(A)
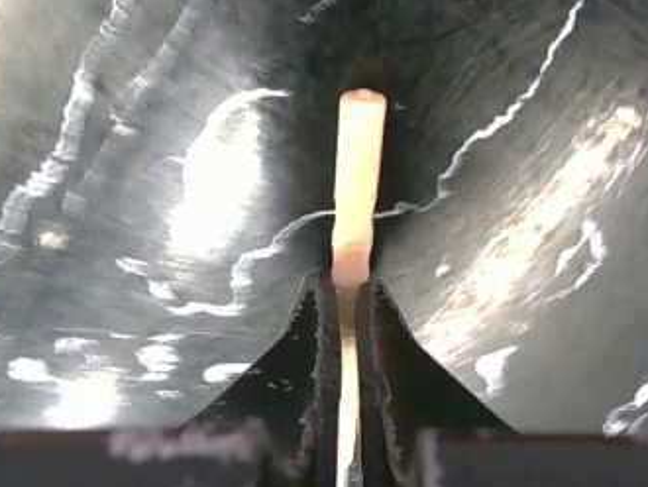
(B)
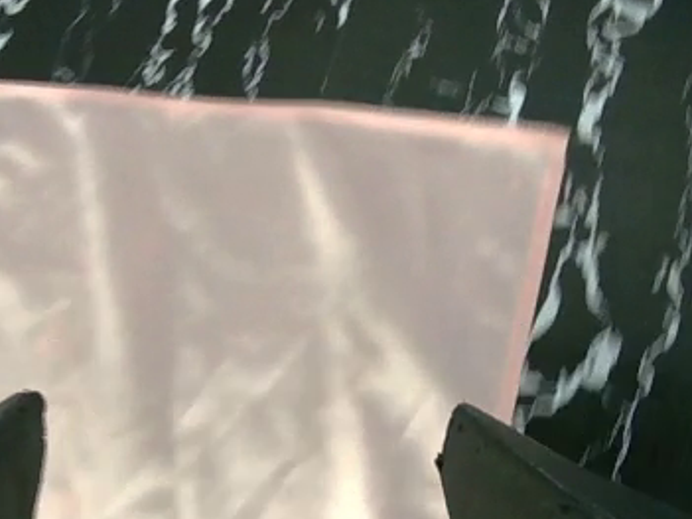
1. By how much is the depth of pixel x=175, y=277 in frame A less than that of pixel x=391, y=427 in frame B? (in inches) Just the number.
6.8
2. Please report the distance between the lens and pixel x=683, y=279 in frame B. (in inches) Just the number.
13.1
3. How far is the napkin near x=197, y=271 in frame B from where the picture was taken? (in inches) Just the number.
14.8
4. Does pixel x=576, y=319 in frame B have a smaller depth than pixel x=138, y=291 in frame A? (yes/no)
No
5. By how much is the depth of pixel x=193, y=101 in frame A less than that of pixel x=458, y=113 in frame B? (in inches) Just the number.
9.2
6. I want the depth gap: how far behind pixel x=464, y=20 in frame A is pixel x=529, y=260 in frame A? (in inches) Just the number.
0.9
